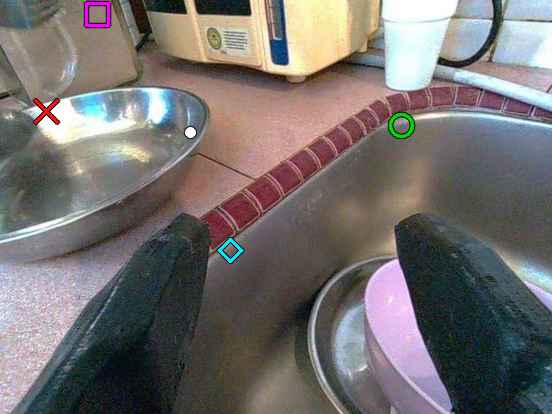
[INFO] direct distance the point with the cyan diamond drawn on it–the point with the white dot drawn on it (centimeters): 8
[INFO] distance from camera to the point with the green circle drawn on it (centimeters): 27
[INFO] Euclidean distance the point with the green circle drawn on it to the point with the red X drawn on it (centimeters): 27
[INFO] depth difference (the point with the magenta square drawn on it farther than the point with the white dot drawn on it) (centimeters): 9
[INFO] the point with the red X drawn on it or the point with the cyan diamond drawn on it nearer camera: point with the cyan diamond drawn on it
